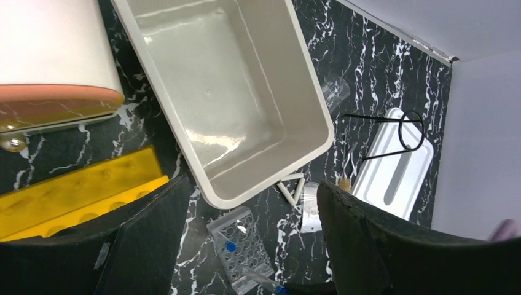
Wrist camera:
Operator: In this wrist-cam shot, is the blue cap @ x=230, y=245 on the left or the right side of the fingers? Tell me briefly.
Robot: To center on the blue cap @ x=230, y=245, the arm must translate left.
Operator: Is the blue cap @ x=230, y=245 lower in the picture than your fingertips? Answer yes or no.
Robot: Yes.
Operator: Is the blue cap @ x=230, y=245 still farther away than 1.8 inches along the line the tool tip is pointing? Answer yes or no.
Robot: yes
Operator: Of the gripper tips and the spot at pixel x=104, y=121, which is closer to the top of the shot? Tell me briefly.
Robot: The spot at pixel x=104, y=121 is closer to the top edge than the gripper tips.
